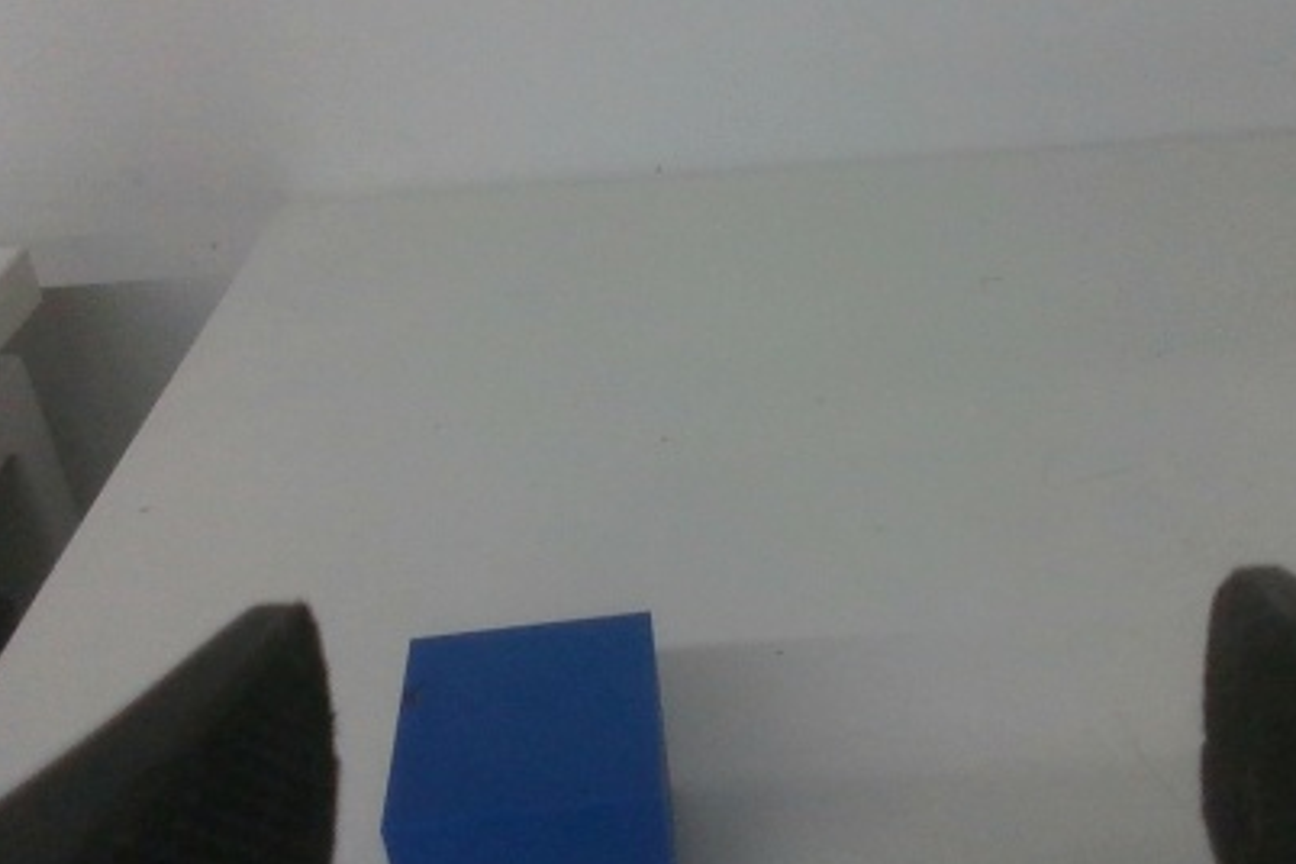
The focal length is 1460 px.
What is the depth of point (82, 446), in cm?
73.2
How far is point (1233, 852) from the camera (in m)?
0.113
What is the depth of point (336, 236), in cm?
63.6
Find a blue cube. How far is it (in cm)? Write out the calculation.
Location: (527, 814)
Endpoints: (390, 777), (663, 755)
Span in the image = √((663 - 390)² + (777 - 755)²) = 274 px
True span ≈ 5.2 cm
Distance from the camera = focal length · true span / span in the image = 1460 · 5.2 / 274 = 27.7 cm
